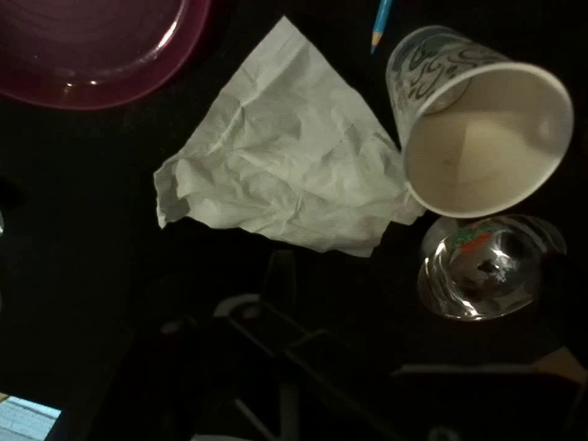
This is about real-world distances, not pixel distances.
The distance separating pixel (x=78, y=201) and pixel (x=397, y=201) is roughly 25.6 cm.
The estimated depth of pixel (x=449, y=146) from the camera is 27.1 cm.
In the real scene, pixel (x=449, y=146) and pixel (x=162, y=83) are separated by 18.4 cm, point to point.
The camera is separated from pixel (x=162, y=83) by 29.1 cm.
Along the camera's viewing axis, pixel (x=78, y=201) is 37.3 cm out.
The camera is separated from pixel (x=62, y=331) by 47.0 cm.
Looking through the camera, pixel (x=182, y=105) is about 32.4 cm away.
